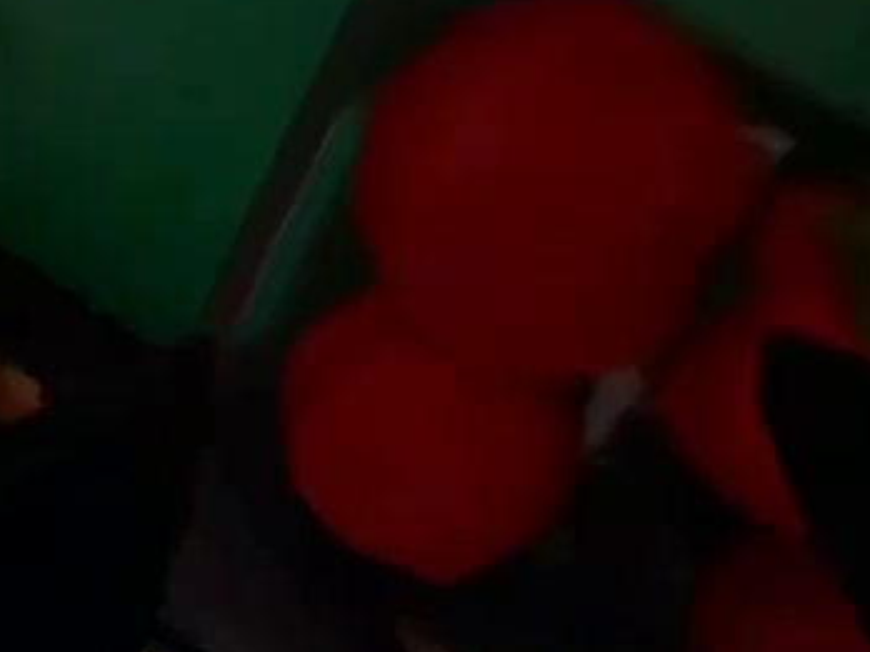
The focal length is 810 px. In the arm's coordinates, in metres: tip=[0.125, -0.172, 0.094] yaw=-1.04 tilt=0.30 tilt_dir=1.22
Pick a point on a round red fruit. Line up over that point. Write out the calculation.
Round red fruit: pixel (553, 178)
Spot straight below the gripper: (537, 249)
Offset right in the picture ≈ 0.006 m
Offset up in the picture ≈ 0.023 m
Picture right, in the arm's axes = (cos(yaw), sin(yaw)) = (cos(-1.04), sin(-1.04)) = (0.506, -0.862)
Picture up, in the arm's axes = (-sin(yaw), cos(yaw)) = (0.862, 0.506)
Move = offset right * picture right + offset up * picture up = 0.006 * (0.506, -0.862) + 0.023 * (0.862, 0.506) = (0.023, 0.006) m
Target = tip + move = (0.125, -0.172) + (0.023, 0.006) = (0.148, -0.166) m
Distance to move = sqrt(0.023^2 + 0.006^2) = 0.024 m
Lined up before moving (within 0.02 m)? 0.024 >= 0.02, so no
